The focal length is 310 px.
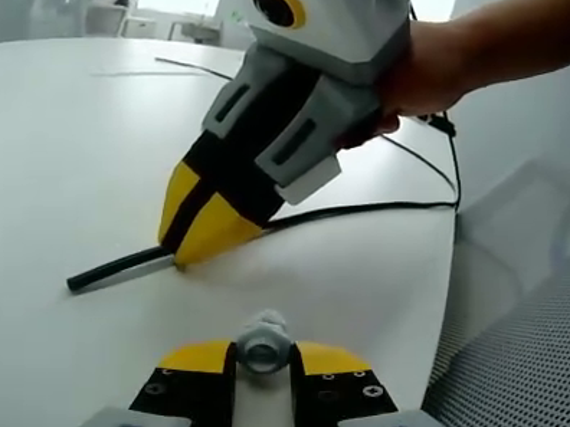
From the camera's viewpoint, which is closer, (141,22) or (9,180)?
(9,180)

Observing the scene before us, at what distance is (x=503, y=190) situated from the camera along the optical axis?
35.3 centimetres

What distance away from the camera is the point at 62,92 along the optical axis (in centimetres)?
30.9

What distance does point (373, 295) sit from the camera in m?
0.199

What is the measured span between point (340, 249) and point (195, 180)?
12.6 cm

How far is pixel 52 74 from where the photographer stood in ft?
1.187

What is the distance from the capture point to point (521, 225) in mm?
291

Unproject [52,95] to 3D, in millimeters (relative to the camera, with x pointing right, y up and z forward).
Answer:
(-303, 156, 292)

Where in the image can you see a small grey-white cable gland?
(265, 342)

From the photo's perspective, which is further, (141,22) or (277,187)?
(141,22)

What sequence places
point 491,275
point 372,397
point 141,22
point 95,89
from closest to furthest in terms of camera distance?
point 372,397
point 491,275
point 95,89
point 141,22

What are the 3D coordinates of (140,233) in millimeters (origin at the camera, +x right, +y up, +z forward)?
(-87, -13, 170)

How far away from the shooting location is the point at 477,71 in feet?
0.490

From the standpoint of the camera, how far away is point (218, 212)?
0.482ft

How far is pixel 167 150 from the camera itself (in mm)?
267

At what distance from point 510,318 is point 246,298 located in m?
0.206

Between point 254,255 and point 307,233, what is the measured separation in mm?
57

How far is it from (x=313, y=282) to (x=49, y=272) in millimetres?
154
